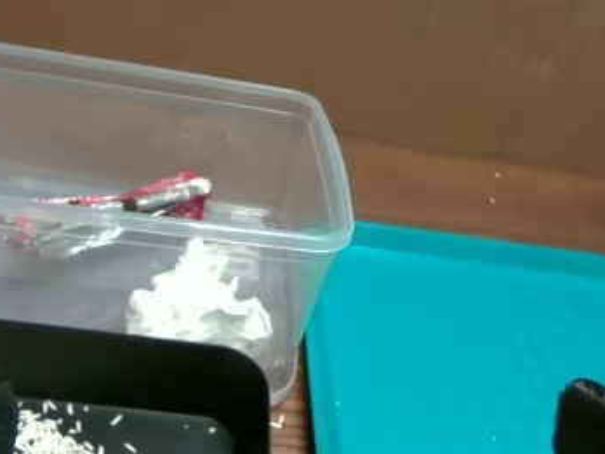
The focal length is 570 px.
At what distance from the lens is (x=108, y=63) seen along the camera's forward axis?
38.0cm

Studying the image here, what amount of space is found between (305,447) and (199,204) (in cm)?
17.6

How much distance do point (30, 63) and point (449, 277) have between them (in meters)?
0.336

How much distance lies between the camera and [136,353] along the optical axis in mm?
265

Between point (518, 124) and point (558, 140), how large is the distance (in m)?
0.055

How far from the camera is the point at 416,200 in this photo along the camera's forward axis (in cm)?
53.6

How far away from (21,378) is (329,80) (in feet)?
1.412

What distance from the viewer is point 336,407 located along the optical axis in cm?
31.0

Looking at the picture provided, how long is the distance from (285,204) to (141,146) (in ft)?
0.371

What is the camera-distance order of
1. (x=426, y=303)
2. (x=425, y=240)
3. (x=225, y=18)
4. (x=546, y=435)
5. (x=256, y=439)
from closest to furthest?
(x=256, y=439), (x=546, y=435), (x=426, y=303), (x=425, y=240), (x=225, y=18)

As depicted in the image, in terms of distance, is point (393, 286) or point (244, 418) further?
point (393, 286)

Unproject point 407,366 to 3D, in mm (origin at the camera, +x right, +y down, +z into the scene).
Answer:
(64, 84, 349)

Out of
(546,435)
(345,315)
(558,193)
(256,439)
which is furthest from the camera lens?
(558,193)

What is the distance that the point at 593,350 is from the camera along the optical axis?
1.299 feet

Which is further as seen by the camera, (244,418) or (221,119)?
(221,119)

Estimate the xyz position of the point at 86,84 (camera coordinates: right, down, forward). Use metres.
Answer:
(-0.148, -0.098, 0.378)

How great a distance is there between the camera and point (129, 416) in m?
0.276

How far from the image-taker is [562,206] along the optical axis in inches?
23.30

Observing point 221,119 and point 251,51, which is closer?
point 221,119

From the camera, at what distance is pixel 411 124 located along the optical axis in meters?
0.628

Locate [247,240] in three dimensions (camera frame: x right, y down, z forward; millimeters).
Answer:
(-24, 6, 246)

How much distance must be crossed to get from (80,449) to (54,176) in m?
0.228

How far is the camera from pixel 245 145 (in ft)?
1.343
